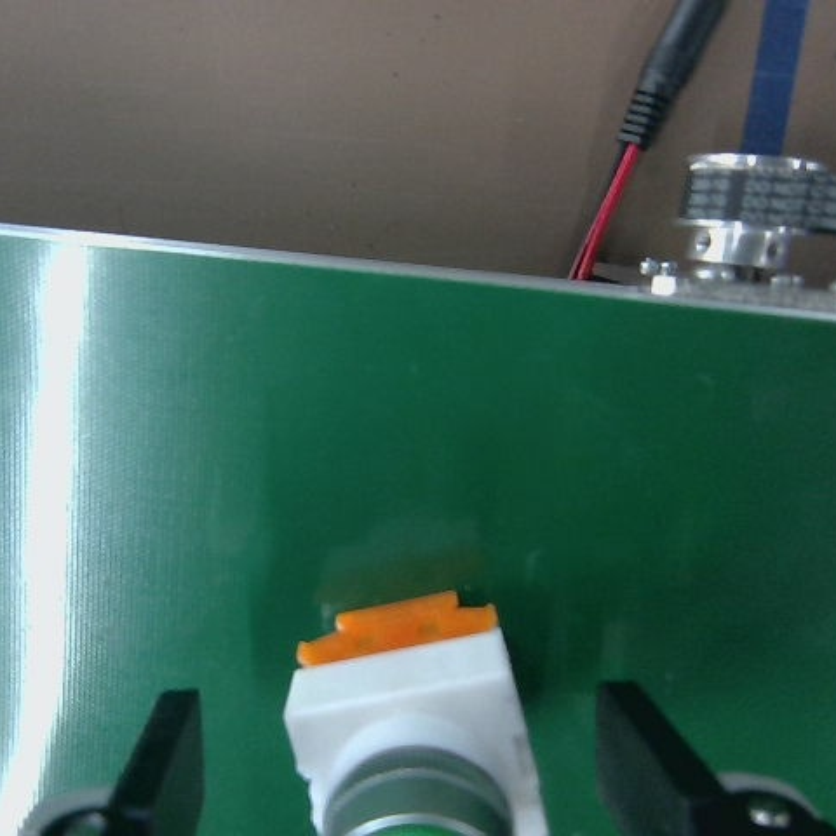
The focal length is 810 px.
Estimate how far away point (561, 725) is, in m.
0.164
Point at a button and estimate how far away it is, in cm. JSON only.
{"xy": [411, 732], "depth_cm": 13.8}
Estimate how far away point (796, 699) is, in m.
0.159
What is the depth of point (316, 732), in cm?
14.2
